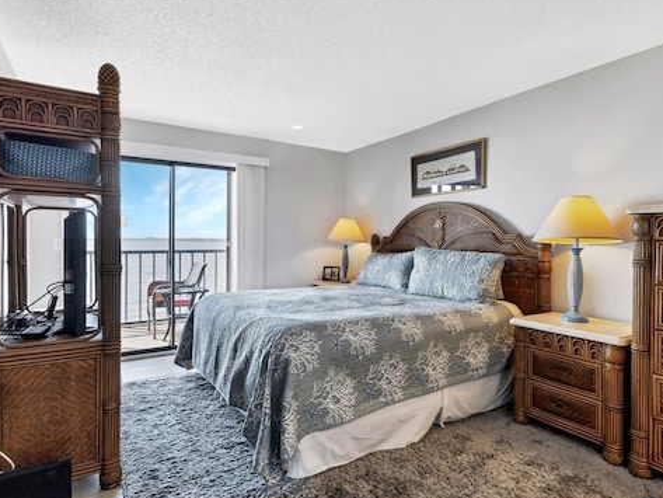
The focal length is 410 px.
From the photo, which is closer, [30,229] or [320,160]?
[30,229]

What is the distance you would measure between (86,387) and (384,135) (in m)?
3.74

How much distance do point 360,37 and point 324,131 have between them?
2.02 m

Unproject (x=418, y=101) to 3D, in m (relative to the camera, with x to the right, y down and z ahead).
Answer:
(0.75, -1.27, 3.51)

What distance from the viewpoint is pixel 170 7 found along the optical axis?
6.98 ft

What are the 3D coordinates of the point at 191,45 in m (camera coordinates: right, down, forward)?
(-0.86, -1.25, 2.53)

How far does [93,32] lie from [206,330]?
2016mm

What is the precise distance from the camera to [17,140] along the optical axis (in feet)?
6.26

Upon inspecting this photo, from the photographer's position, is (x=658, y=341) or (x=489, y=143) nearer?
(x=658, y=341)

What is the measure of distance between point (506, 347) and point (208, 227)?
12.3 feet

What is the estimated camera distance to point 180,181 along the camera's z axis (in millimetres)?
4599

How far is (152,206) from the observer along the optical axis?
4873 mm

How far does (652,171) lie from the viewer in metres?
2.52

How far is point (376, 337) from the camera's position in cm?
228

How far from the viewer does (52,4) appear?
6.92ft

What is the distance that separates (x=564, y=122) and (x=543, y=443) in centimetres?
224

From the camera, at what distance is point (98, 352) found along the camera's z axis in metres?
1.90

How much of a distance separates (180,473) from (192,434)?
1.46ft

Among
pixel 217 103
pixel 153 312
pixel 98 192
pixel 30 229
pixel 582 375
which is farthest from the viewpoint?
pixel 153 312

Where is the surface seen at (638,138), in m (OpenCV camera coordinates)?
(1.97, -0.71, 2.59)

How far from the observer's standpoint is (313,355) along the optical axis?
6.72 feet

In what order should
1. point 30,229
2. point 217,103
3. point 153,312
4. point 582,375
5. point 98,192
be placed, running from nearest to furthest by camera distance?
point 98,192 < point 582,375 < point 30,229 < point 217,103 < point 153,312

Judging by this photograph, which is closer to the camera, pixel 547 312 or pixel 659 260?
pixel 659 260
